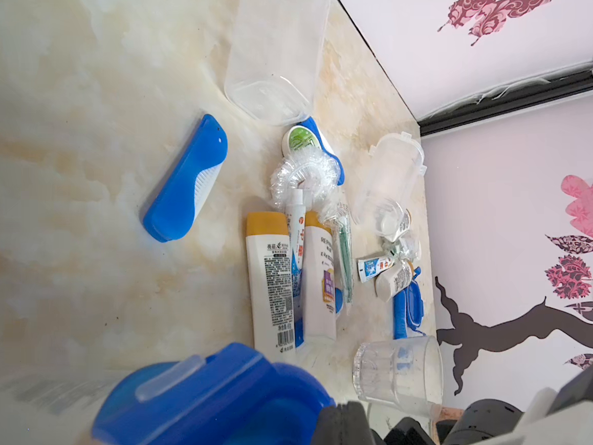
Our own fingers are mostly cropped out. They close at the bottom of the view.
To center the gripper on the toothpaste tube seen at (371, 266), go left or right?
Right
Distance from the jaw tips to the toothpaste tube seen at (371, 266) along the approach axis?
34.3 cm
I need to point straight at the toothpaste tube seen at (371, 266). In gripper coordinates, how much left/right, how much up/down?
Right by 4.9 cm; down by 16.8 cm
